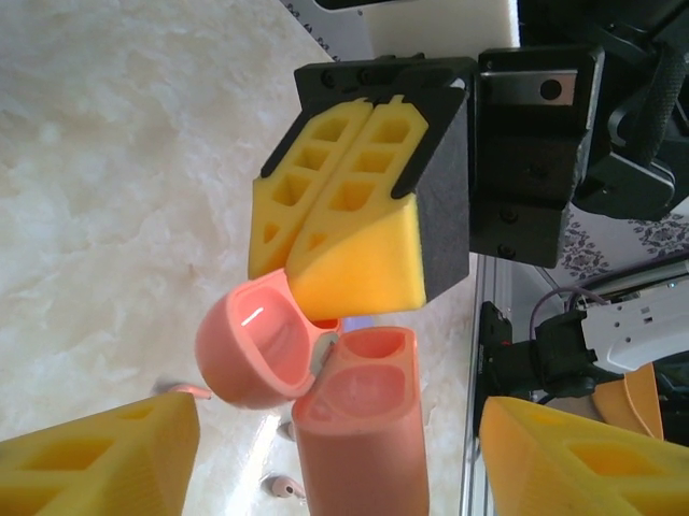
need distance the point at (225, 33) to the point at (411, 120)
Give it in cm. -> 40.1 cm or so.
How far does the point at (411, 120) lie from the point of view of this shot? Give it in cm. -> It's about 11.2 cm away.
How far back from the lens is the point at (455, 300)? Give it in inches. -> 22.4 in.
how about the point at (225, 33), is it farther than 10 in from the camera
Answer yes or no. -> yes
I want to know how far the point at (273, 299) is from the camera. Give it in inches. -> The point at (273, 299) sits about 3.5 in away.
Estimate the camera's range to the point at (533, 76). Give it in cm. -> Its depth is about 12.3 cm.
